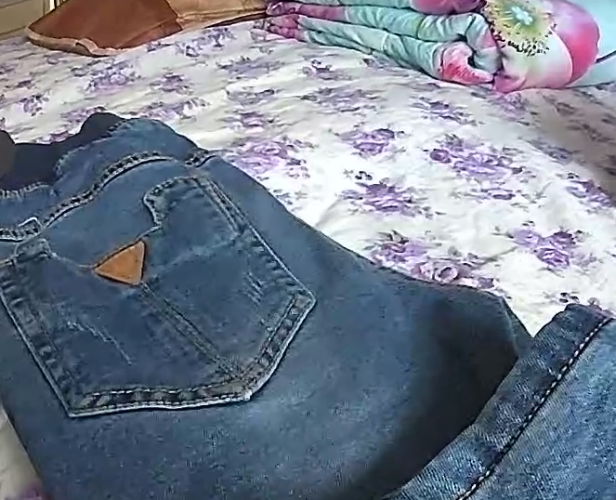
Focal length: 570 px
Prompt: Looking at this photo, what's the depth of pixel [453, 62]?
Response: 58.4 cm.

Prompt: For this image, determine the depth of pixel [329, 12].
Response: 73.9 cm.

Prompt: how far apart pixel [453, 62] and pixel [161, 324]
Response: 48.9 cm.

Prompt: depth of pixel [161, 324]
Response: 20.4 cm.

Prompt: How far is pixel [436, 410] from me, looking through this camera?
Response: 17.5 cm.

Prompt: how far away is pixel [457, 250] from the camera in this shot
Response: 30.1 cm.

Prompt: Which is closest to the camera between pixel [145, 180] and pixel [554, 201]?
Response: Pixel [145, 180].

Prompt: In the actual world, pixel [554, 201] is how far from pixel [145, 180]?
Response: 25.8 cm.

